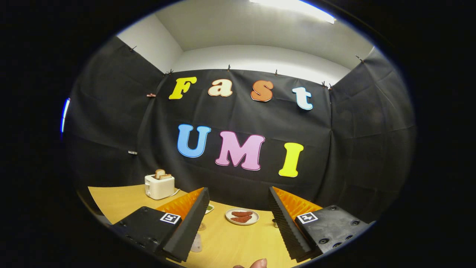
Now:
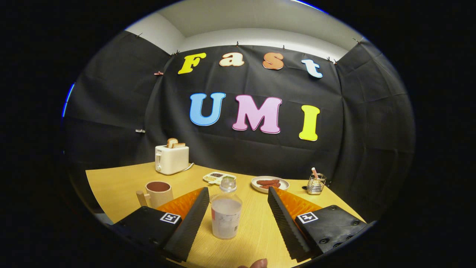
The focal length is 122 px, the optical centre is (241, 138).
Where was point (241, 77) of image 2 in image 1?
[227, 110]
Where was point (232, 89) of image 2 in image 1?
[217, 123]
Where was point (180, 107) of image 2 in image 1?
[169, 134]
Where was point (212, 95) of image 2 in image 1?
[198, 128]
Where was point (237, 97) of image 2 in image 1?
[221, 133]
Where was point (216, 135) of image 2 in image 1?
[200, 167]
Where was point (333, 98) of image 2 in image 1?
[320, 133]
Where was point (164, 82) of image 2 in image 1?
[156, 105]
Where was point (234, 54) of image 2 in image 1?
[224, 81]
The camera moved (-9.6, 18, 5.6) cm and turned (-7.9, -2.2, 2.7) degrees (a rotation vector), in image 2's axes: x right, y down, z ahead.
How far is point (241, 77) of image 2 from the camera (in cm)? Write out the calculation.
Same point in image 1: (227, 110)
Lens distortion: too large to triangulate
Depth by eye: about 89.6 cm
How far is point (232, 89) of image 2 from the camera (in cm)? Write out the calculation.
Same point in image 1: (217, 123)
Lens distortion: too large to triangulate
Depth by eye: about 89.8 cm
